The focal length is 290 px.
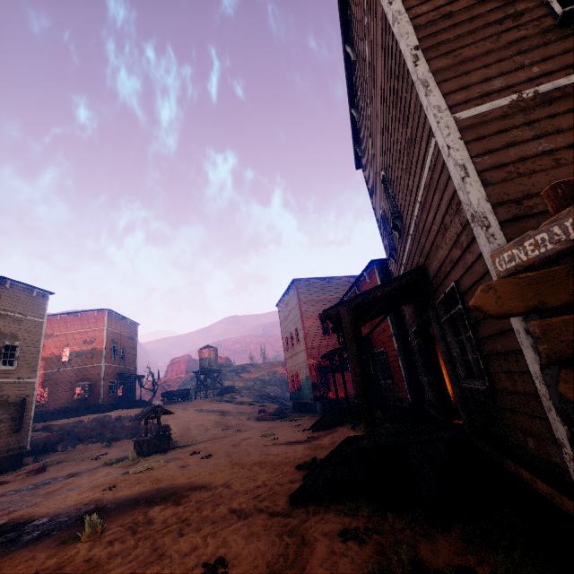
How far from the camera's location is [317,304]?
82.4 feet

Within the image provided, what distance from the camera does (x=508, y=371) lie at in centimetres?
321

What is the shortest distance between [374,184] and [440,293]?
20.6 ft

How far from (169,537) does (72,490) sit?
712 cm

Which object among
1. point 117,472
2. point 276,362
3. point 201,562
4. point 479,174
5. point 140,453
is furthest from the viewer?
point 276,362

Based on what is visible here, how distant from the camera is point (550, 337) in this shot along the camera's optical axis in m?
1.78

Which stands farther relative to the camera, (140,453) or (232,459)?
(140,453)

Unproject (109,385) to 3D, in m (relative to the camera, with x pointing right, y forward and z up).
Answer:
(-19.62, 31.80, -10.88)

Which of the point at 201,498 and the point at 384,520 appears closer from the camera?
the point at 384,520

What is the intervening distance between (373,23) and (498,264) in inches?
217

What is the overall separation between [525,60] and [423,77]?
111 cm

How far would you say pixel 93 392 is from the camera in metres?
29.9

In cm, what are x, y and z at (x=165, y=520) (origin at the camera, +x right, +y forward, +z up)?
(-256, 604, -492)

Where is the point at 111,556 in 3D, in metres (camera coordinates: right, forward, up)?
(-2.99, 4.90, -4.60)

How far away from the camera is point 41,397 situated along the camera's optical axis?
29.6m

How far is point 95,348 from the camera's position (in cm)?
3141

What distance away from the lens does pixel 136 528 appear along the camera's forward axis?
5844mm

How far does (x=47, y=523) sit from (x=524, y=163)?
38.1 ft

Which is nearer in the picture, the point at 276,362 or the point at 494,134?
the point at 494,134

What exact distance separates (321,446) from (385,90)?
34.8 ft

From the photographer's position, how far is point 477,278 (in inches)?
135

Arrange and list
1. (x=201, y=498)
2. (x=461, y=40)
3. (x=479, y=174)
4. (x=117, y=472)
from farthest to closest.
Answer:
(x=117, y=472)
(x=201, y=498)
(x=461, y=40)
(x=479, y=174)

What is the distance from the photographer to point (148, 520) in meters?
6.20
